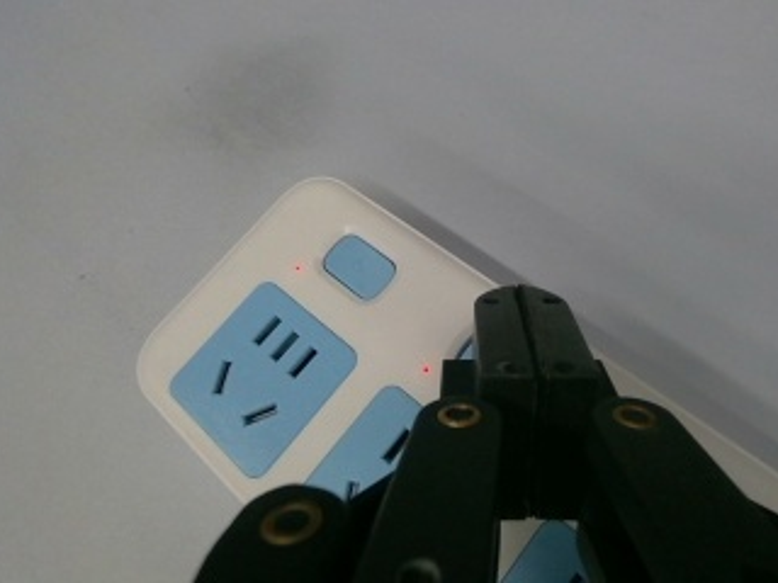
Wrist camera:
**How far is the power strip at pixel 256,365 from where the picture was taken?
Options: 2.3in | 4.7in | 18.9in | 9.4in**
4.7in

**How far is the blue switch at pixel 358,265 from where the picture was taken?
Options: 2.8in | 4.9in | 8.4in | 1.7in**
4.9in

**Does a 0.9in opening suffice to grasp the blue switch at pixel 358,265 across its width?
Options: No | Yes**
Yes

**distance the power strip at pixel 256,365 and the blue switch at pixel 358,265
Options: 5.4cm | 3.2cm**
3.2cm

